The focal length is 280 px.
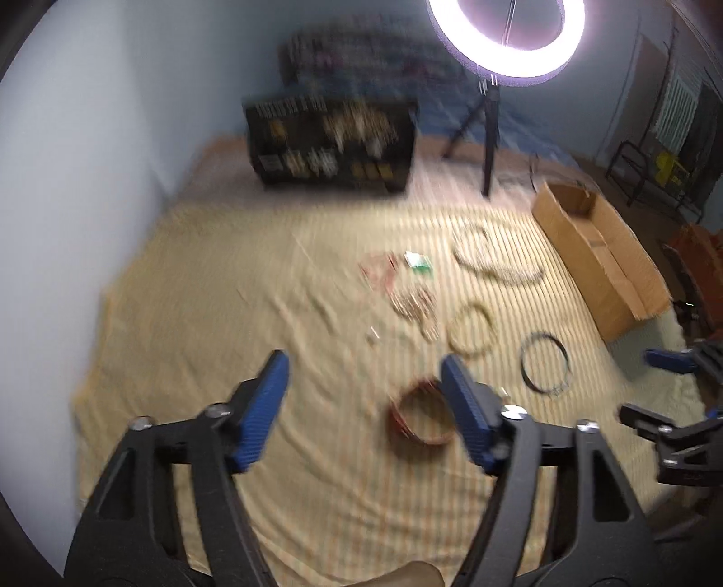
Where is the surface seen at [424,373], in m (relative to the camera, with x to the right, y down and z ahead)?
(0.059, 0.083, 0.247)

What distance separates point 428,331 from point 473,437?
204mm

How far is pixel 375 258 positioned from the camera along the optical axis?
327mm

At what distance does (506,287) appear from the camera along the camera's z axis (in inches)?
12.14

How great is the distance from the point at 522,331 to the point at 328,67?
3.666ft

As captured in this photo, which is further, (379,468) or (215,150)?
(215,150)

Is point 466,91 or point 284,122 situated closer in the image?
point 284,122

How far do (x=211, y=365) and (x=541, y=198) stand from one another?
0.499 metres

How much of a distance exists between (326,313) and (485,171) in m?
0.359

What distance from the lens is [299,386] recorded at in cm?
23.5

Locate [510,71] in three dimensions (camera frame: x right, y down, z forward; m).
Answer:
(0.226, -0.325, 0.283)

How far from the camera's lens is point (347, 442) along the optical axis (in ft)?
0.686

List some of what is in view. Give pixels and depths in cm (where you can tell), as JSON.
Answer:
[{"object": "dark bag", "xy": [332, 144], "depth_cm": 35.3}, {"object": "pale long necklace", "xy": [492, 259]}, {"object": "brown bracelet", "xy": [422, 417]}, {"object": "ring light", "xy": [505, 35]}, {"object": "thin black bangle", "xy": [545, 363]}, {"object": "beige bead ring", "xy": [472, 329]}]

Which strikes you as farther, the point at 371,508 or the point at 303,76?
the point at 303,76

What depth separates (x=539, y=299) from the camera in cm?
29.7

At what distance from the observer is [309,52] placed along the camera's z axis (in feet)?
2.550

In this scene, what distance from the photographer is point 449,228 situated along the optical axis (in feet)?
1.194

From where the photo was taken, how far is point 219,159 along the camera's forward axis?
1.569ft
